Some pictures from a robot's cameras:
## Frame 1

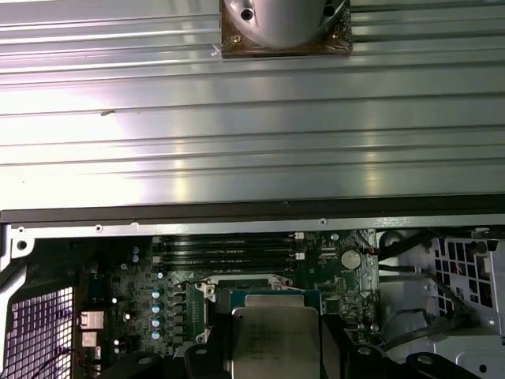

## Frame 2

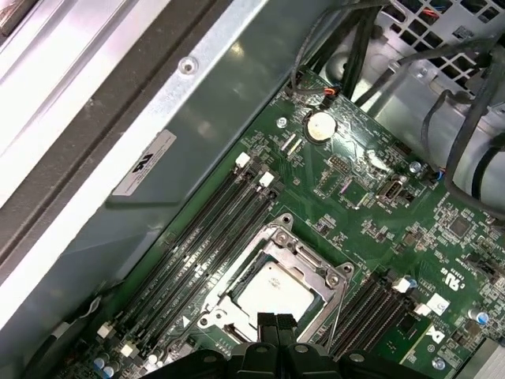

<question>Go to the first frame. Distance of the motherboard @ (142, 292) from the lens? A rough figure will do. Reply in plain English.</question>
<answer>That's 33 centimetres.</answer>
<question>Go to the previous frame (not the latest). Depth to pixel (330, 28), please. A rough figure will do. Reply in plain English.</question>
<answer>Maybe 37 centimetres.</answer>
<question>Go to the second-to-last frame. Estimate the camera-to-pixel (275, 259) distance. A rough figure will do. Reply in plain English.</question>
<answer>About 33 centimetres from the camera.</answer>
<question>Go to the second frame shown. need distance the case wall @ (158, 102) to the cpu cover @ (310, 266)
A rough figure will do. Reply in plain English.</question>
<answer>Roughly 17 centimetres.</answer>
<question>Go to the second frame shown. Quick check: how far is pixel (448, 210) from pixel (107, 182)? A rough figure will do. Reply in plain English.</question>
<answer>My estimate is 23 centimetres.</answer>
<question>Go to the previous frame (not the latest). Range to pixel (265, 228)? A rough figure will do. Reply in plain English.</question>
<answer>That's 19 centimetres.</answer>
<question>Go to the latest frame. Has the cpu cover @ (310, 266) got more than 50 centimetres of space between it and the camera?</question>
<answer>no</answer>
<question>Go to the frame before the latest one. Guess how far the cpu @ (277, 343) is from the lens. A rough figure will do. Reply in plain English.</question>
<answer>It's roughly 15 centimetres from the lens.</answer>
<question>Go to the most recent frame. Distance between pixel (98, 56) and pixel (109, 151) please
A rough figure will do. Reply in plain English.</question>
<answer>Close to 2 centimetres.</answer>
